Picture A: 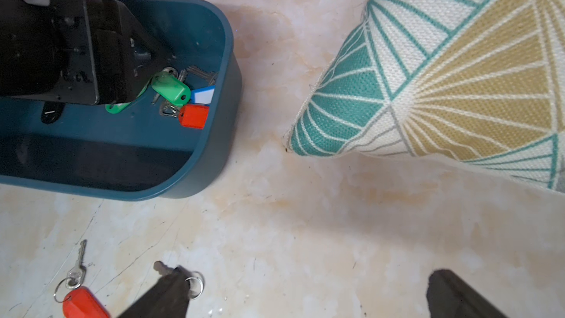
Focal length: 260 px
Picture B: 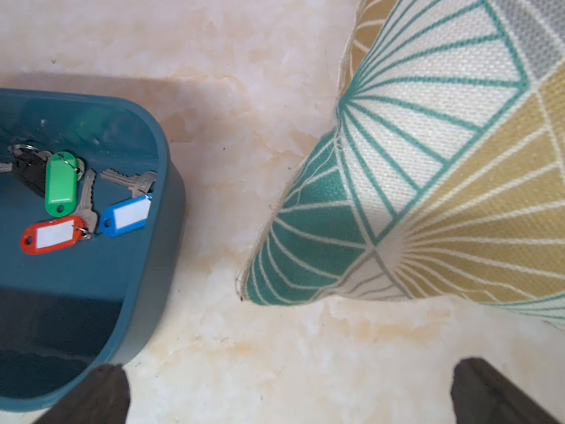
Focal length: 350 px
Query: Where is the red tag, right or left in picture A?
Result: left
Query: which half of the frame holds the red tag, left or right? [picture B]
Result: left
